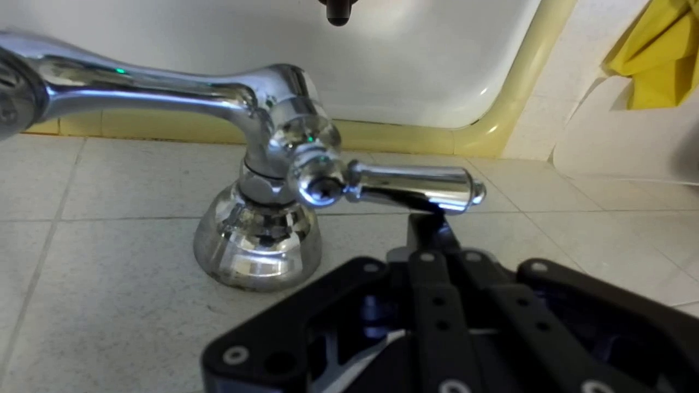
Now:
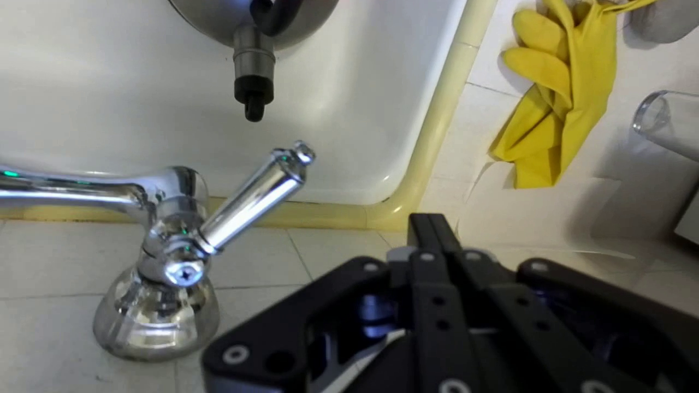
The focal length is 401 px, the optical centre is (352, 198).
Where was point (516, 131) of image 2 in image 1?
[640, 38]
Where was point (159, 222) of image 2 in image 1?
[279, 131]
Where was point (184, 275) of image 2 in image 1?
[323, 192]
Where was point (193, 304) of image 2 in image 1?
[298, 231]
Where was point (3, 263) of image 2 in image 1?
[91, 182]
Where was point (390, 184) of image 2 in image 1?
[482, 104]
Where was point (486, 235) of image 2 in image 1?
[583, 164]
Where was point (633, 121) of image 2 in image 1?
out of view
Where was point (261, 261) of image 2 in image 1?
hidden
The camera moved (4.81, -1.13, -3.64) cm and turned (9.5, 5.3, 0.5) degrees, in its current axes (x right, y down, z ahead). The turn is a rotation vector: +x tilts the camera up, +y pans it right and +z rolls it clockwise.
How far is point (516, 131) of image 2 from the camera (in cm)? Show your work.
In image 1: (640, 38)
Lens distortion: small
Without the rotation = (640, 38) rotated by (-9.5, -5.3, -0.5) degrees = (574, 116)
Parallax in x = 574 - 516 = 58 px
Pixels from centre = 574 - 352 = 222 px
Depth = (focal length × move right - pixels from centre × move ahead) / parallax = (401 × 4.81 - 222 × (-3.64)) / 58 = (1928.81 - (-808.08)) / 58 = 2736.89 / 58 = 47.2 cm
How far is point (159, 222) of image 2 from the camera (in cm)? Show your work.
In image 1: (279, 131)
Lens distortion: small
Without the rotation = (279, 131) rotated by (-9.5, -5.3, -0.5) degrees = (241, 198)
Parallax in x = 241 - 159 = 82 px
Pixels from centre = 241 - 352 = -111 px
Depth = (focal length × move right - pixels from centre × move ahead) / parallax = (401 × 4.81 - (-111) × (-3.64)) / 82 = (1928.81 - 404.04) / 82 = 1524.77 / 82 = 18.6 cm
